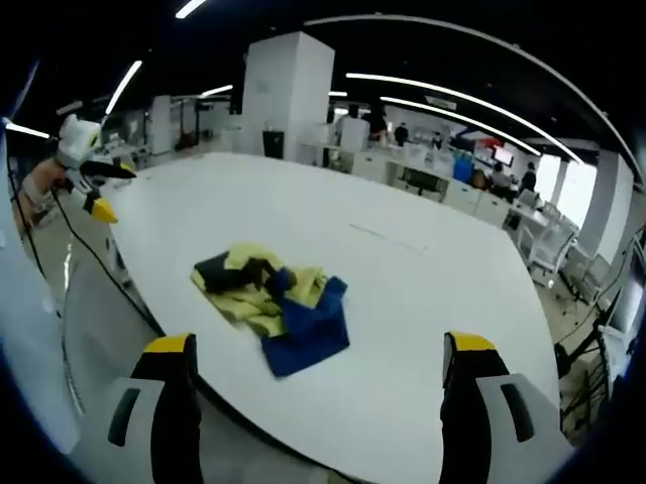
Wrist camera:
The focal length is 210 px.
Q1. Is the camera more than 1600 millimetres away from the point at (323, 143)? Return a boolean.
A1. true

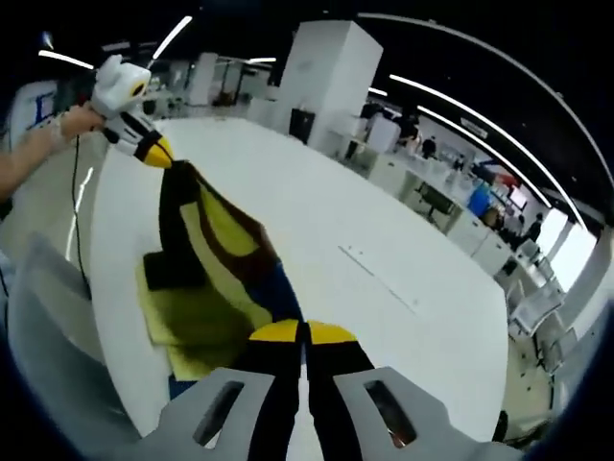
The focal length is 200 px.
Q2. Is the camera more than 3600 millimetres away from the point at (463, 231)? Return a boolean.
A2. false

